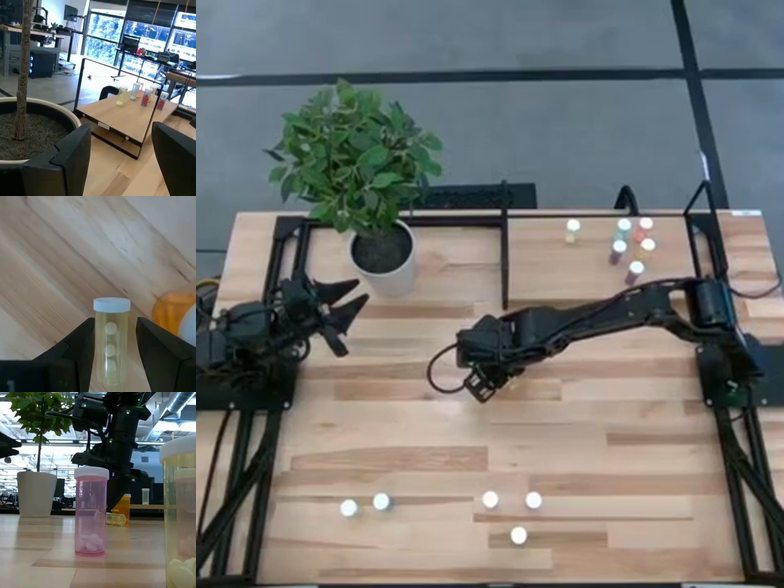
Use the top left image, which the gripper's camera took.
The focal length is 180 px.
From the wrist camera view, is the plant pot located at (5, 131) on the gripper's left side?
Yes
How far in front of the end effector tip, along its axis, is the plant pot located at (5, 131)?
Around 72 millimetres
